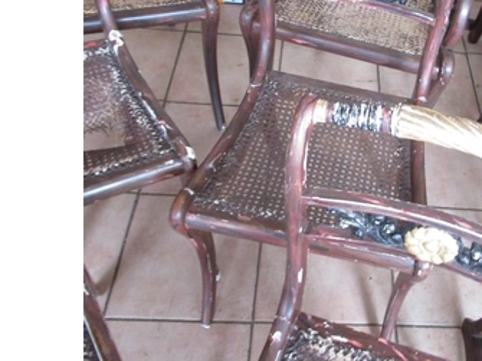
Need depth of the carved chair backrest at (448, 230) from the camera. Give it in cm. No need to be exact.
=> 93 centimetres.
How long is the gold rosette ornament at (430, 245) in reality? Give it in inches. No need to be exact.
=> 3 inches.
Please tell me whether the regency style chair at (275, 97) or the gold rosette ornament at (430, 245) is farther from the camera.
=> The regency style chair.
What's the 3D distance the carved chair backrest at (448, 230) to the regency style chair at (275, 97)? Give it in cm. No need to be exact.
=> 56 centimetres.
